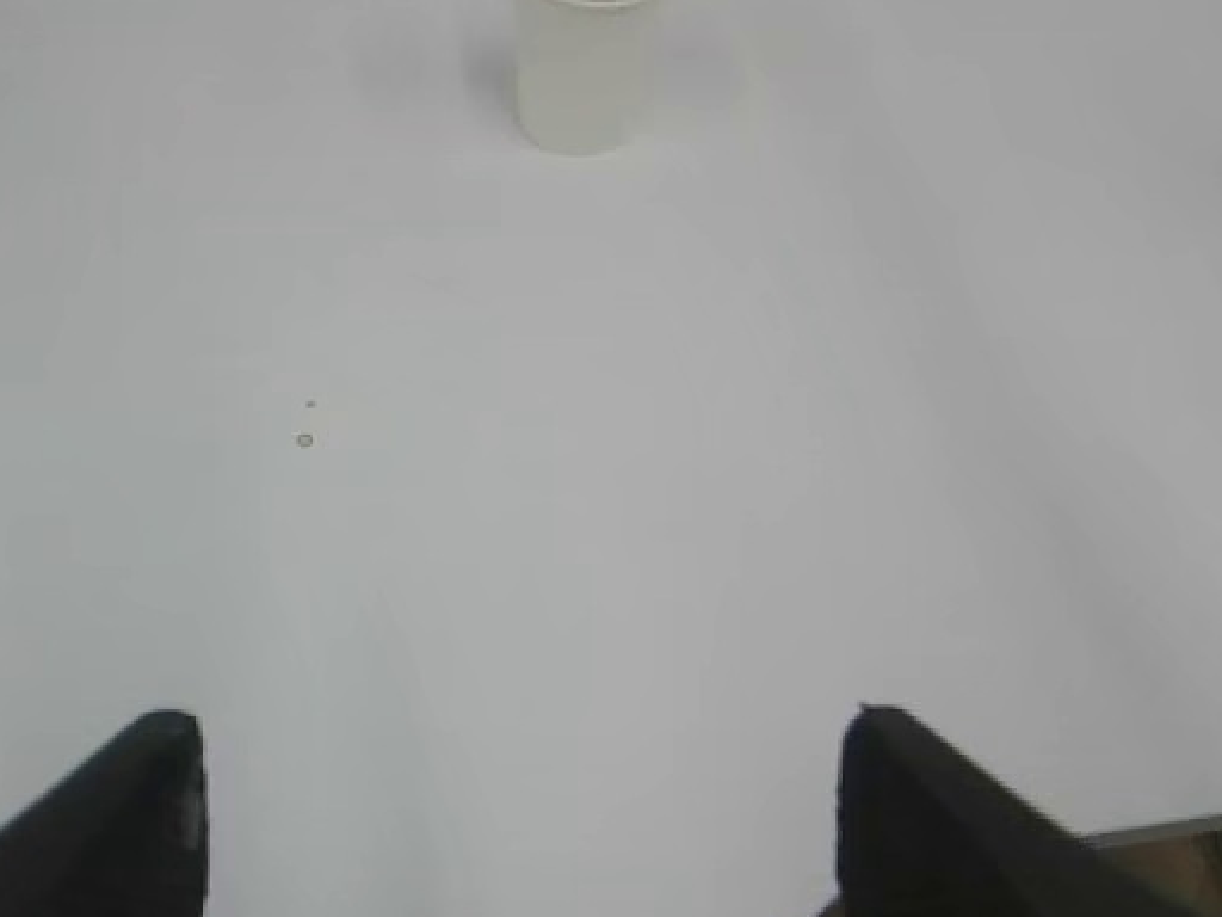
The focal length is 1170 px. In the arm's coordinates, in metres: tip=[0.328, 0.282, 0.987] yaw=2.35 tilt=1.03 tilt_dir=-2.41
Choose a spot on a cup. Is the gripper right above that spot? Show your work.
Cup: at (583, 51)
Going straight down, the gripper lands: below the image
Error right in the image ≈ 0.041 m
Error up in the image ≈ 0.400 m
Image right, in the arm's axes = (cos(yaw), sin(yaw)) = (cos(2.35), sin(2.35)) = (-0.703, 0.711)
Image up, in the arm's axes = (-sin(yaw), cos(yaw)) = (-0.711, -0.703)
Move = error right × image right + error up × image up = 0.041 × (-0.703, 0.711) + 0.400 × (-0.711, -0.703) = (-0.313, -0.252) m
Goal = tip + move = (0.328, 0.282) + (-0.313, -0.252) = (0.015, 0.030) m
Distance to move = √((-0.313)² + (-0.252)²) = 0.402 m
Lined up (within 0.02 m)? 0.402 ≥ 0.02, so no
